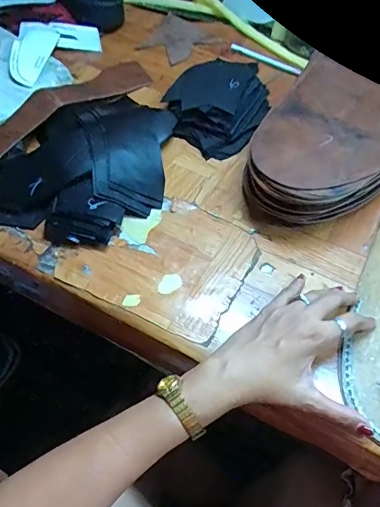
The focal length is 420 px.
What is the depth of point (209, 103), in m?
0.568
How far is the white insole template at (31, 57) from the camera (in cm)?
63.4
